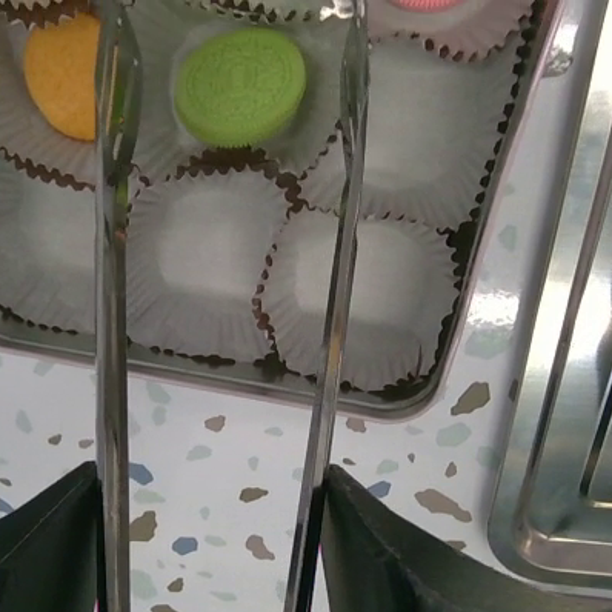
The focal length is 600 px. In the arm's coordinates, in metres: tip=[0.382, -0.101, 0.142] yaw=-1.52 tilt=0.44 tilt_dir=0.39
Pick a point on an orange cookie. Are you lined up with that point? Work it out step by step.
Orange cookie: at (59, 54)
Where the gripper would land: (259, 334)
Offset right in the image ≈ -0.074 m
Offset up in the image ≈ 0.098 m
Image right, in the arm's axes = (cos(yaw), sin(yaw)) = (cos(-1.52), sin(-1.52)) = (0.051, -0.999)
Image up, in the arm's axes = (-sin(yaw), cos(yaw)) = (0.999, 0.051)
Move = offset right · image right + offset up · image up = -0.074 · (0.051, -0.999) + 0.098 · (0.999, 0.051) = (0.094, 0.079) m
New position = tip + move = (0.382, -0.101) + (0.094, 0.079) = (0.476, -0.022) m
Length of the move = √(0.094² + 0.079²) = 0.123 m
Lined up (within 0.02 m)? 0.123 ≥ 0.02, so no
